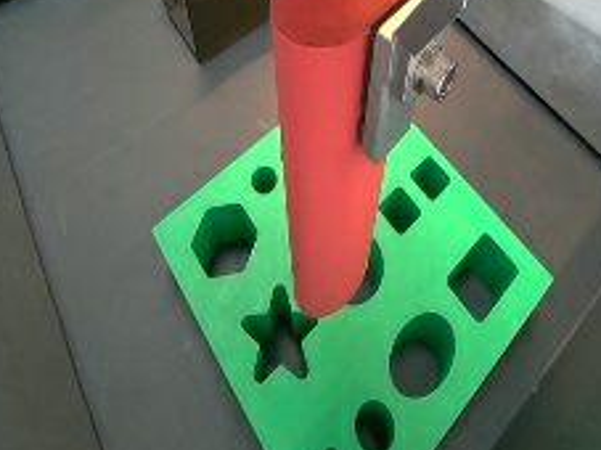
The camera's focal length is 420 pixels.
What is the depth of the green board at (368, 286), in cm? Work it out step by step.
True size ≈ 22.7 cm
Edge pixels: (237, 396), (477, 196)
Size in pixels = sqrt((477 - 237)^2 + (396 - 196)^2) = 312 px
Distance = focal length * true size / size in pixels = 420 * 22.7 / 312 = 30.6 cm
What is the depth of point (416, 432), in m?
0.276
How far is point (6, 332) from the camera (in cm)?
31.4
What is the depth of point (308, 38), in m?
0.124
